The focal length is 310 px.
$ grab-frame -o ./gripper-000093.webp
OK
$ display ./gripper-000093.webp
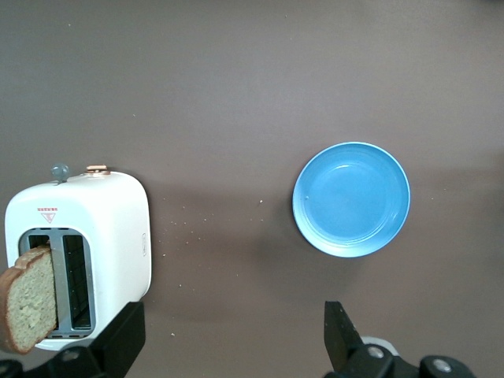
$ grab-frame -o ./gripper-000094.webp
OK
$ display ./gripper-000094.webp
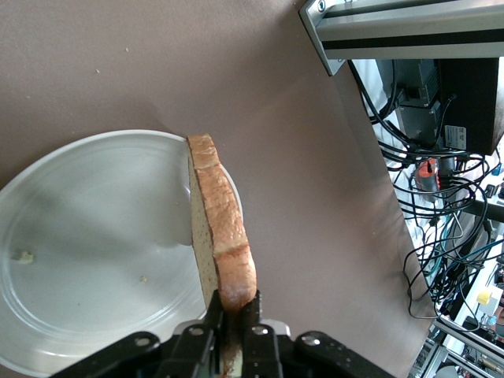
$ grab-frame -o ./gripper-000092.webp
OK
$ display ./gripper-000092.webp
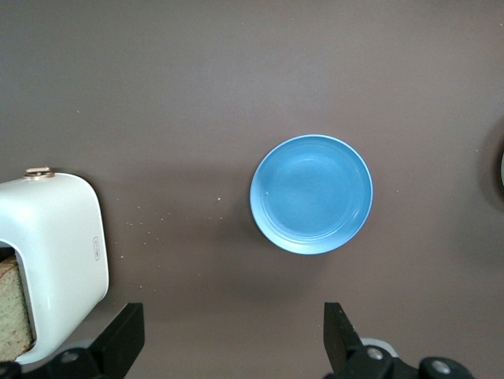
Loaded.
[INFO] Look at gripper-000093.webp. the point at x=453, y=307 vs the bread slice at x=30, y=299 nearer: bread slice at x=30, y=299
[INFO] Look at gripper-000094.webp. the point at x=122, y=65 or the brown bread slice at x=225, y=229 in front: brown bread slice at x=225, y=229
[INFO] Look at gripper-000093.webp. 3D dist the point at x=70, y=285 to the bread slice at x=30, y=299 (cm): 5
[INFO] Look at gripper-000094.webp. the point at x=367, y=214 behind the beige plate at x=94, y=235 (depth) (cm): 30
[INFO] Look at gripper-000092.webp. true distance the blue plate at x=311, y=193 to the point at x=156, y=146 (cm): 26
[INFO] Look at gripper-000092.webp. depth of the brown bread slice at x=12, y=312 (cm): 36
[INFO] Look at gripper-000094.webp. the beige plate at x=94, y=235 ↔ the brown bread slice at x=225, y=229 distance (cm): 13
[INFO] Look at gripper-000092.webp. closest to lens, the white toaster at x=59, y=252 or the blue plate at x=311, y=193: white toaster
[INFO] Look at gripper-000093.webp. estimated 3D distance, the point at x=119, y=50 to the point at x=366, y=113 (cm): 42
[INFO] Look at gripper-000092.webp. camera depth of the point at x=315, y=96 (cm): 48
